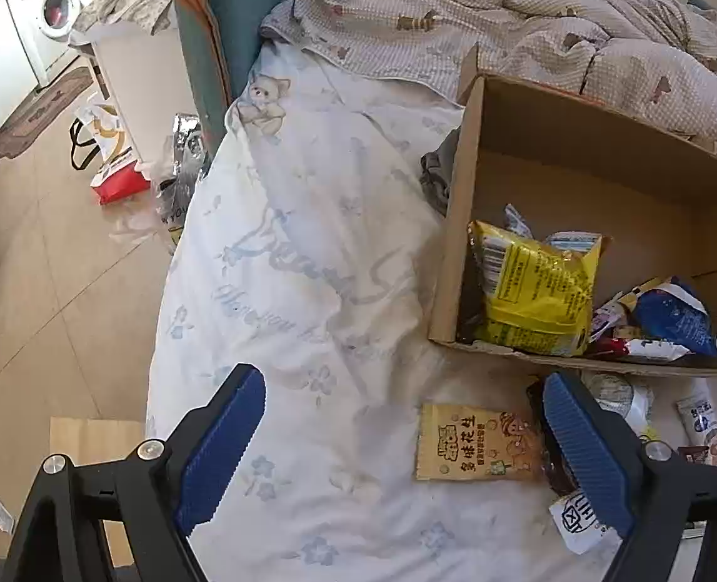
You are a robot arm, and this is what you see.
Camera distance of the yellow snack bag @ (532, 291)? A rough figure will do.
0.21 metres
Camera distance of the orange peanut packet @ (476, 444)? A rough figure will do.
0.25 metres
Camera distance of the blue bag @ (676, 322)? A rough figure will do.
0.25 metres
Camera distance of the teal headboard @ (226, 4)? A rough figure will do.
0.36 metres
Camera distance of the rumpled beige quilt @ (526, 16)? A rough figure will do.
0.49 metres
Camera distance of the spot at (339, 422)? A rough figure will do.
0.26 metres
